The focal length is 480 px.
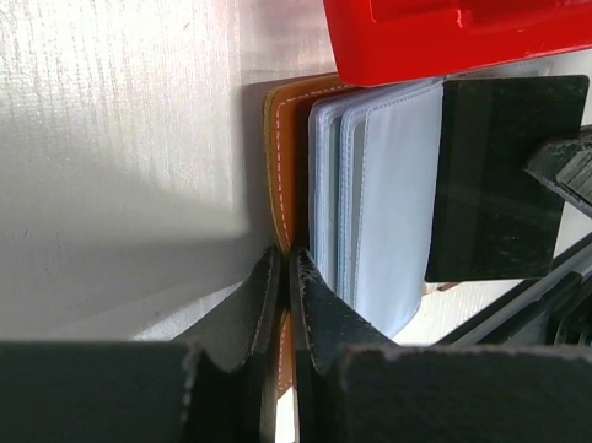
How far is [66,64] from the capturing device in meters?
0.09

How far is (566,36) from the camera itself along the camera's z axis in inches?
3.93

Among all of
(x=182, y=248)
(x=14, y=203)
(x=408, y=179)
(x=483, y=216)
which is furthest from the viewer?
(x=483, y=216)

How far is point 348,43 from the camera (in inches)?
3.83

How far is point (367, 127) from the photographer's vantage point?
0.417 feet

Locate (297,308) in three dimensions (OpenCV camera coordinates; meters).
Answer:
(0.000, 0.017, 0.096)

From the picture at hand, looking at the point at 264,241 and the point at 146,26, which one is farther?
the point at 264,241

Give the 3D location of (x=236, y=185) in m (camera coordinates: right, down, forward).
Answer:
(-0.016, -0.009, 0.127)

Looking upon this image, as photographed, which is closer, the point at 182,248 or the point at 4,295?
the point at 4,295

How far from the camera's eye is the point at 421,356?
34 mm

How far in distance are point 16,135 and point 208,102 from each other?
42mm

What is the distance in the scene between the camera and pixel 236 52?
0.371 ft

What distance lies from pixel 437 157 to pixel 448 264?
0.137 ft

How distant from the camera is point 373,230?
0.471ft

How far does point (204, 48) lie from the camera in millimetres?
107

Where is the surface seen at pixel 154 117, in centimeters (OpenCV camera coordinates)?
(-3.1, -2.3, 10.5)

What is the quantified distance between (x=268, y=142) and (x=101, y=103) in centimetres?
4.3

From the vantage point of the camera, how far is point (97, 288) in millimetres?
110

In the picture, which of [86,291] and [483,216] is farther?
[483,216]

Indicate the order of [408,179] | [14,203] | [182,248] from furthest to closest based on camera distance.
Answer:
[408,179], [182,248], [14,203]

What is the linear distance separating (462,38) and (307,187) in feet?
0.18

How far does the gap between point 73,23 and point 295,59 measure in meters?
0.06

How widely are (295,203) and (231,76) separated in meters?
0.04
